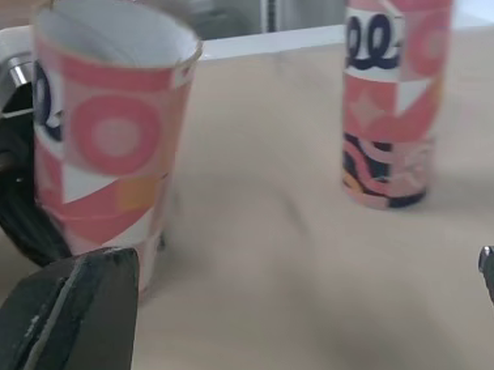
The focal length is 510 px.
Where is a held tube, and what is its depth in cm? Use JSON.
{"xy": [109, 151], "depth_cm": 22.3}
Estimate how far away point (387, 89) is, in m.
0.323
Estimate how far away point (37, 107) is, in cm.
22.7
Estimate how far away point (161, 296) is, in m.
0.294
